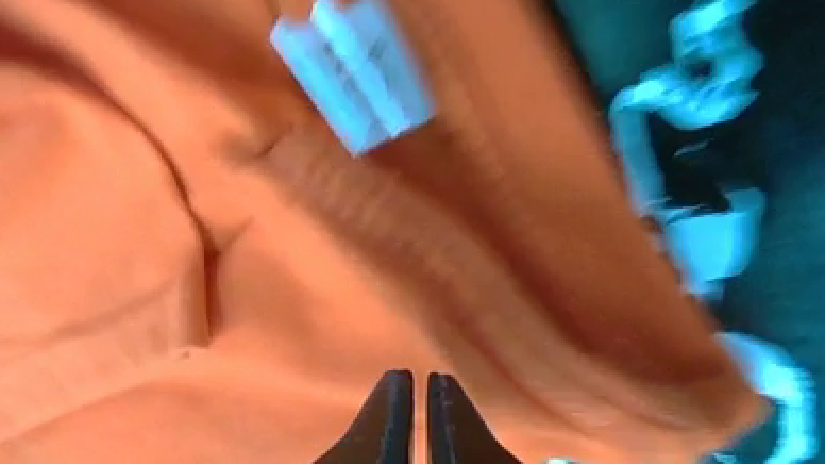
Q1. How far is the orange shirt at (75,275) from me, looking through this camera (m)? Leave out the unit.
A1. 0.200

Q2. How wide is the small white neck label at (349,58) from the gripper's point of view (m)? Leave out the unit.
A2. 0.020

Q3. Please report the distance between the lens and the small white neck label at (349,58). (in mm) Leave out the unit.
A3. 146

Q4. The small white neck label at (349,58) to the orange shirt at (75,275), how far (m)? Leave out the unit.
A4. 0.097

